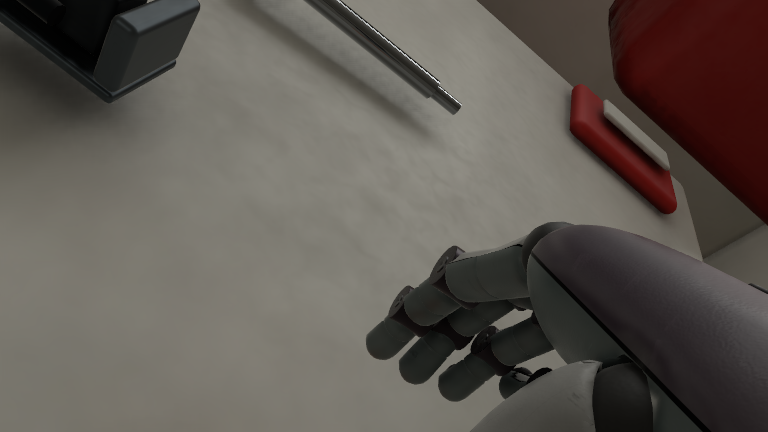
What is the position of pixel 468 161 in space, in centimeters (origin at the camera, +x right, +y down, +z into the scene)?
(9.6, -6.2, 62.9)

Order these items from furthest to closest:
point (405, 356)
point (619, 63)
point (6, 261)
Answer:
point (619, 63), point (6, 261), point (405, 356)

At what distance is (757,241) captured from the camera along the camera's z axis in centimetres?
265.2

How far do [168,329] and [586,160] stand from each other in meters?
0.71

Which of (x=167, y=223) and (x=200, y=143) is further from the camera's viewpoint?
(x=200, y=143)

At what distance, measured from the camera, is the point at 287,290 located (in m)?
0.37

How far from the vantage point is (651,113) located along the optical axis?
3.941 ft

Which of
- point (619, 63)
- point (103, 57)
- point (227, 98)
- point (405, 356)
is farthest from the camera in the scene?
point (619, 63)

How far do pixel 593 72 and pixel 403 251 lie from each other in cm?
236.8

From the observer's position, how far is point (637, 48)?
1146 millimetres

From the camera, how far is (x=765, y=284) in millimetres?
2444

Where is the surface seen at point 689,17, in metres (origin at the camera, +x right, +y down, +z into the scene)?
(0.592, -0.385, 1.072)

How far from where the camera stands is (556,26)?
246.7cm

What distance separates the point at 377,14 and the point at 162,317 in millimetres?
532

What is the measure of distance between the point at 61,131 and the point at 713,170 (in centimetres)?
128.9

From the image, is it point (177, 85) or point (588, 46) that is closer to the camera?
point (177, 85)

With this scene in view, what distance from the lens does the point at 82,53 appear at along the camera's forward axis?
338 mm

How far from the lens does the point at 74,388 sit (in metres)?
0.26

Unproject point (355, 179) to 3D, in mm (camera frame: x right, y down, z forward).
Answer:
(-25, -32, 487)

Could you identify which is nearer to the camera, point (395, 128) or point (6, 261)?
point (6, 261)

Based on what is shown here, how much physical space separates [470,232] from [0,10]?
404 mm

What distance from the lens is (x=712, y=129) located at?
1154 mm

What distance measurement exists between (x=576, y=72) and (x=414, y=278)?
237.6 cm
